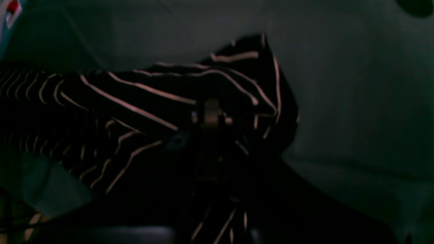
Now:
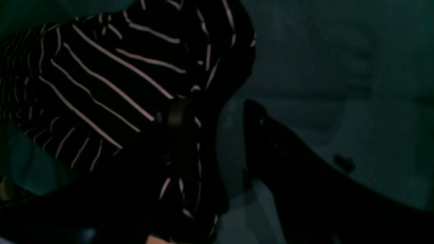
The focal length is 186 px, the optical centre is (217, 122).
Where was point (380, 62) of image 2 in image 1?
[337, 137]
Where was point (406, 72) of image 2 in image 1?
[355, 146]
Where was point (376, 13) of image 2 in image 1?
[335, 100]
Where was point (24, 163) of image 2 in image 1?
[38, 187]
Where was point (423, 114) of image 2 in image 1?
[367, 179]
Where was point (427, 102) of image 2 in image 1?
[370, 170]
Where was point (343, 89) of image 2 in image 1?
[310, 155]
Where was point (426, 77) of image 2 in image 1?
[370, 151]
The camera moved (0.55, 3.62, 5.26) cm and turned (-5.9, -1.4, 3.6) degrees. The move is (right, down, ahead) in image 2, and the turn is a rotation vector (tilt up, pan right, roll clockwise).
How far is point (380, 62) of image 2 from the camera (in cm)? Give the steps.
Same point in image 1: (337, 137)
Lens distortion: small
Without the rotation = (337, 137) rotated by (5.9, 1.4, -3.6) degrees = (344, 110)
Parallax in y = 110 − 62 = 48 px
Pixels from centre = 110 − 122 = -12 px
Depth = (focal length × move down − pixels from centre × move ahead) ÷ parallax = (186 × 3.62 − (-12) × 5.26) ÷ 48 = (673.32 − (-63.12)) ÷ 48 = 736.44 ÷ 48 = 15.3 cm
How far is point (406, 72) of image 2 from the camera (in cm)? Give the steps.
Same point in image 1: (355, 146)
Lens distortion: small
Without the rotation = (355, 146) rotated by (5.9, 1.4, -3.6) degrees = (362, 118)
Parallax in y = 118 − 72 = 46 px
Pixels from centre = 118 − 122 = -4 px
Depth = (focal length × move down − pixels from centre × move ahead) ÷ parallax = (186 × 3.62 − (-4) × 5.26) ÷ 46 = (673.32 − (-21.04)) ÷ 46 = 694.36 ÷ 46 = 15.1 cm
